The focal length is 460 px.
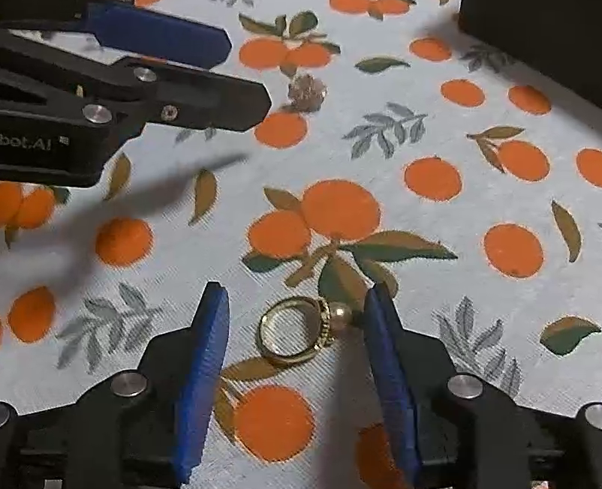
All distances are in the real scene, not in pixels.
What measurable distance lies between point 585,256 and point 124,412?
0.15 metres

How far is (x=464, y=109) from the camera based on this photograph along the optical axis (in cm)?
18.0

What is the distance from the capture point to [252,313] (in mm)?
136

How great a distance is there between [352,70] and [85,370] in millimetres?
163

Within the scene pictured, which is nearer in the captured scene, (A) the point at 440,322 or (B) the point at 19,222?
(A) the point at 440,322

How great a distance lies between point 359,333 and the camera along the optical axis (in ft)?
0.43

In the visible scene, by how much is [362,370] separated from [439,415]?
0.158ft

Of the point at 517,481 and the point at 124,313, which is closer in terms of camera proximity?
the point at 517,481

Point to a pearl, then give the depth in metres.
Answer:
[294, 329], 0.133 metres

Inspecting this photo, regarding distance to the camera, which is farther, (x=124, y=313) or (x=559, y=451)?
(x=124, y=313)

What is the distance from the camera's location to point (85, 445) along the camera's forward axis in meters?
0.07

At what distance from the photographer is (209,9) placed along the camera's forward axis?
236mm

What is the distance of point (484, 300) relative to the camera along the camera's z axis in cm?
13.4

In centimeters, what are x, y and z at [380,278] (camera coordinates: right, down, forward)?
(2.4, 1.1, 14.1)

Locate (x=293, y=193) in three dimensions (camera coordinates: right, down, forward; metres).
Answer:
(-0.002, -0.018, 0.160)

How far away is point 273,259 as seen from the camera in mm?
146

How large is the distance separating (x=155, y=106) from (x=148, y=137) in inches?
2.47

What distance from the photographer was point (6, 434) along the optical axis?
0.07m
